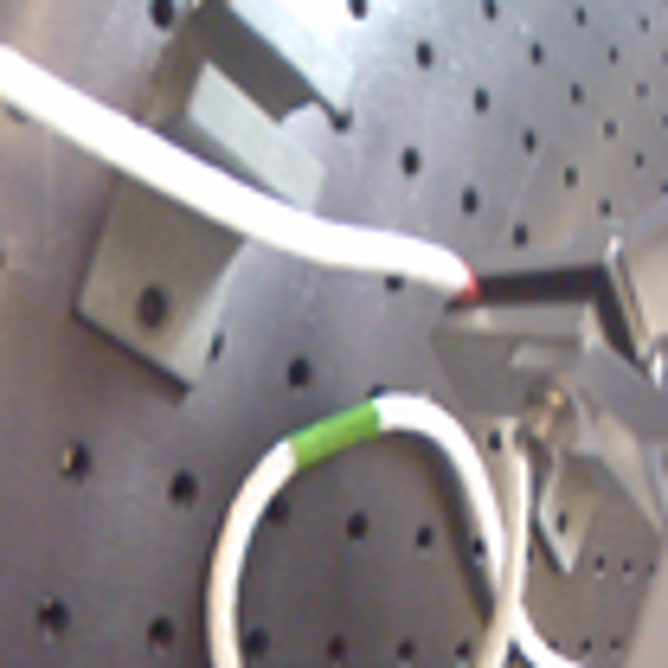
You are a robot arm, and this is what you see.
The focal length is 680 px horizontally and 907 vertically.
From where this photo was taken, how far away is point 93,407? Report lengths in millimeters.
125 mm

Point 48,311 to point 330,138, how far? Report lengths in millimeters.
73 mm

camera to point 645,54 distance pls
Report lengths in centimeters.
26 cm

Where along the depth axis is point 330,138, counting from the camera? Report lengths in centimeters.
16 cm

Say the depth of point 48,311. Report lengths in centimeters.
12 cm

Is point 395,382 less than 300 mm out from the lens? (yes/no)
yes

